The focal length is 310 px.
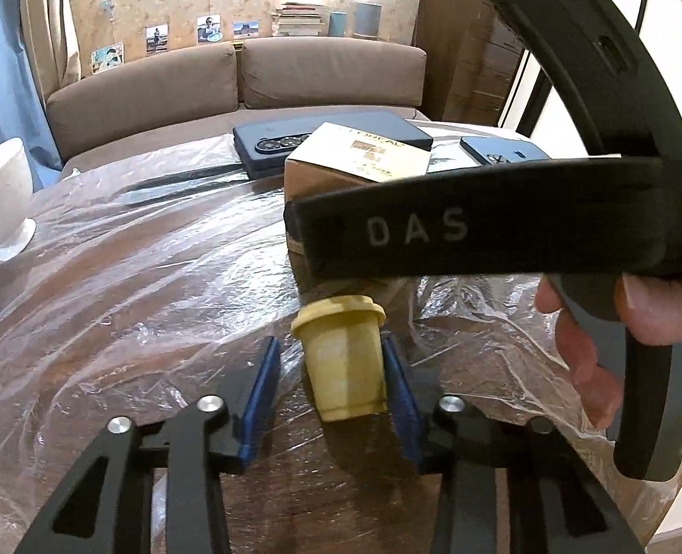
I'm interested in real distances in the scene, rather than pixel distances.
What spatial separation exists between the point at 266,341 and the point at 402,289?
0.247 feet

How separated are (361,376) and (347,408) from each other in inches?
0.50

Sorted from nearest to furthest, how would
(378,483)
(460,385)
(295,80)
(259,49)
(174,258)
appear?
(378,483)
(460,385)
(174,258)
(259,49)
(295,80)

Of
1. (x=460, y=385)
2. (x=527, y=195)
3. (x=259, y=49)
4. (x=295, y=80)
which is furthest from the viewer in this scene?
(x=295, y=80)

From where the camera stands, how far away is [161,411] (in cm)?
10.2

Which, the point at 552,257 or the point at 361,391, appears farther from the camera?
the point at 361,391

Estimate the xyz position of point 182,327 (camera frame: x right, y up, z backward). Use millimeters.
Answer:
(-72, -23, -127)

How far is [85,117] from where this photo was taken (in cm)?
89.2

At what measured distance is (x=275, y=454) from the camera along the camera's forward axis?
0.10 meters

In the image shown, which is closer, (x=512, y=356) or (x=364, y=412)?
(x=364, y=412)

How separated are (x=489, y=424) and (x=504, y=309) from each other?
0.339 ft

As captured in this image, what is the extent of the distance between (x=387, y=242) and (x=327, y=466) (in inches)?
3.41

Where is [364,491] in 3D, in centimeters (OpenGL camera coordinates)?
(1.0, -8.1, -9.6)

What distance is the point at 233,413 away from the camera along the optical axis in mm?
77

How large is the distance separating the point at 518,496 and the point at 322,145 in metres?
0.15

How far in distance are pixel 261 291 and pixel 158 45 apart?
5.390ft

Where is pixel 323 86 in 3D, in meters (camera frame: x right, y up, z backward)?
(-0.077, 0.909, -1.274)

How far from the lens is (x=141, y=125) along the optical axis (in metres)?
1.07

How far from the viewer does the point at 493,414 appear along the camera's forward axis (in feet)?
0.39

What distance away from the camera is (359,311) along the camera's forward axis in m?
0.11

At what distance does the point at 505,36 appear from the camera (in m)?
1.16

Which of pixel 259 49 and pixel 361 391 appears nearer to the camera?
pixel 361 391

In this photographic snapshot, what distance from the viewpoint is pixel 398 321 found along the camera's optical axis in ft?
0.48
